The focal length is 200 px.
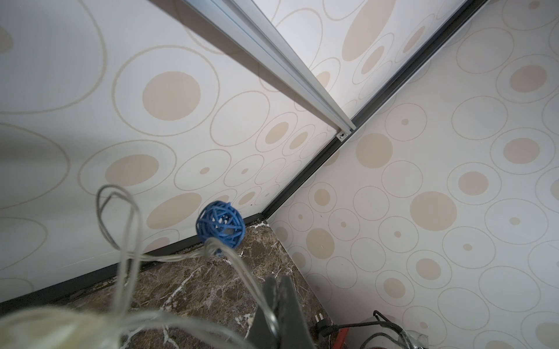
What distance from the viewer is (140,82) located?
0.177 metres

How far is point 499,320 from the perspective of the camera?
490 millimetres

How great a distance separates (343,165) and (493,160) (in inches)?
14.24

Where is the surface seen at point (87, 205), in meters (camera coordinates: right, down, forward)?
(-0.239, 0.037, 0.245)

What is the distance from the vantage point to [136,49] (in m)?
0.157

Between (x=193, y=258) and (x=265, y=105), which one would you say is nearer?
(x=265, y=105)

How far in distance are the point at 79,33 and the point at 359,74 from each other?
0.441 metres

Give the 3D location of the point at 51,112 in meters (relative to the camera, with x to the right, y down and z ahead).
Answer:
(-0.179, -0.046, 0.154)

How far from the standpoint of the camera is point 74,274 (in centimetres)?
31.3

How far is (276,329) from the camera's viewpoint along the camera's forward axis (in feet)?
0.213

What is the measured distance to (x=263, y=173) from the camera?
520mm

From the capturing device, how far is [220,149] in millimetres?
329

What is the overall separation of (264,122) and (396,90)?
471mm

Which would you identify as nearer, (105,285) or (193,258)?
(105,285)

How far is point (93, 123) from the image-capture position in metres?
0.179

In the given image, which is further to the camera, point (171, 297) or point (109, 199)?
point (171, 297)

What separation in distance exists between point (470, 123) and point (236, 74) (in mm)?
618

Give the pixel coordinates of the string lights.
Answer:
(221, 222)
